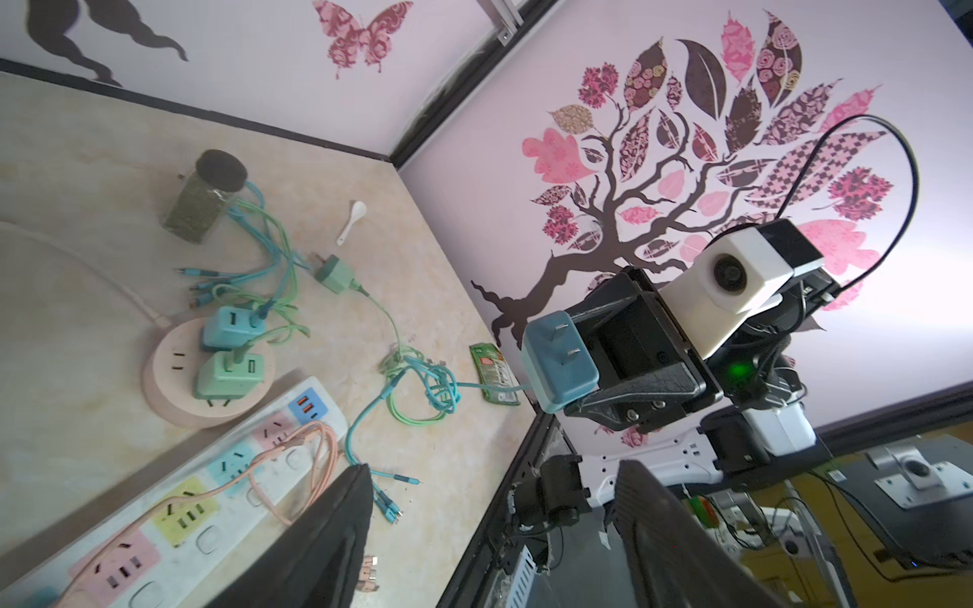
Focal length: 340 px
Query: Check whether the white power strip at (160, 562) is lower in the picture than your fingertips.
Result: yes
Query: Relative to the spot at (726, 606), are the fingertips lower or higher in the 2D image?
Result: higher
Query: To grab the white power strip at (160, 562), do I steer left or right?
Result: left
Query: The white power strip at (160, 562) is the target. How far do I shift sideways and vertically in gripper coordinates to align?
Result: left: 24 cm / down: 19 cm
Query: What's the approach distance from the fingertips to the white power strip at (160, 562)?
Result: 8 cm
